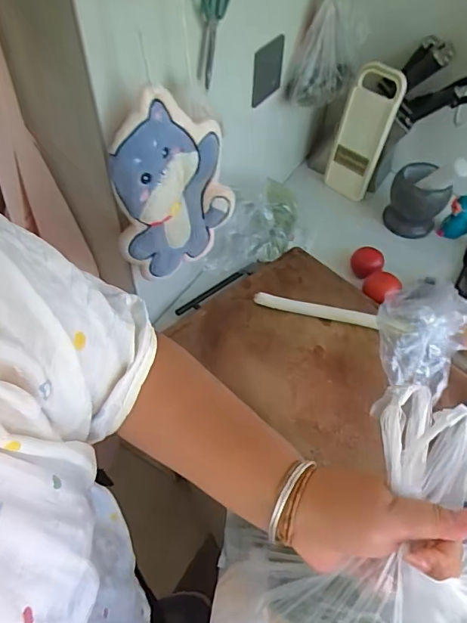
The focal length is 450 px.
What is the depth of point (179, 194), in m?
0.531
